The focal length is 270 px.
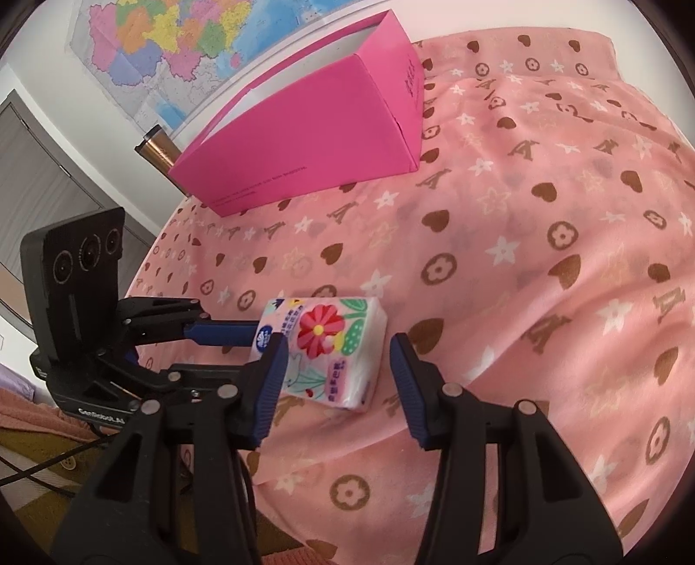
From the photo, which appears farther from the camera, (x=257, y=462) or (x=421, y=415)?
(x=257, y=462)

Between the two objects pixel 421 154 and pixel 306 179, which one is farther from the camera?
pixel 306 179

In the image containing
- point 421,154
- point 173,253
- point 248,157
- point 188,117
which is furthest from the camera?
point 188,117

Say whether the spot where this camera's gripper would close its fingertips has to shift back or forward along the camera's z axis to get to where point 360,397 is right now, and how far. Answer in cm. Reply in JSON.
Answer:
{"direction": "back", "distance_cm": 1.8}

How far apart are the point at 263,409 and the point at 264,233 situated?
0.208 m

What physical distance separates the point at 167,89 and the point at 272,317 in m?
0.676

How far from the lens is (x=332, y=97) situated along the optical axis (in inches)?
5.99

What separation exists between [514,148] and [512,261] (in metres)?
0.098

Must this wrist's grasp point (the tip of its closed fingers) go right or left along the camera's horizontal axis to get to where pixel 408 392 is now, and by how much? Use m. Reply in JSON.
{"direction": "right", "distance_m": 0.023}

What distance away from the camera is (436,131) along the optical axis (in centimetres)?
20.7

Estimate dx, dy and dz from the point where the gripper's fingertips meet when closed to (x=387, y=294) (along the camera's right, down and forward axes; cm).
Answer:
(2.7, -2.5, 2.0)

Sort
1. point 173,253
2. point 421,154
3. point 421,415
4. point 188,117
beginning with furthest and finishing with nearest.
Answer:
1. point 188,117
2. point 173,253
3. point 421,154
4. point 421,415

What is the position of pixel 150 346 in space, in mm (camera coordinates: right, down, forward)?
(-243, 94, 277)

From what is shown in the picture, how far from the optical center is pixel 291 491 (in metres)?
0.108

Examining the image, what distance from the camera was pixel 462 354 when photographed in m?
0.104

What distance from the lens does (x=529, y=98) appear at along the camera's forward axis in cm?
16.7

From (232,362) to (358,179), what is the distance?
182 mm

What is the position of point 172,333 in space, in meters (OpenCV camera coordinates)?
(-0.117, 0.042, 0.161)

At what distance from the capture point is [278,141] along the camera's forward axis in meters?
0.201

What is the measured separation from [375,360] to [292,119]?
0.175m

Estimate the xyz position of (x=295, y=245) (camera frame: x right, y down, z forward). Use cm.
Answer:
(-3.5, -2.3, 22.1)

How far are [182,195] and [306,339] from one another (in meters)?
1.095

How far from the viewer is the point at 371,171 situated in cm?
21.0

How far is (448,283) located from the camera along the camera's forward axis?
0.133 meters

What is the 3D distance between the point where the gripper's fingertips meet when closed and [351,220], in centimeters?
10.6

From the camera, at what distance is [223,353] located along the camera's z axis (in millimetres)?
195

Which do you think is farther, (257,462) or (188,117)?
(188,117)
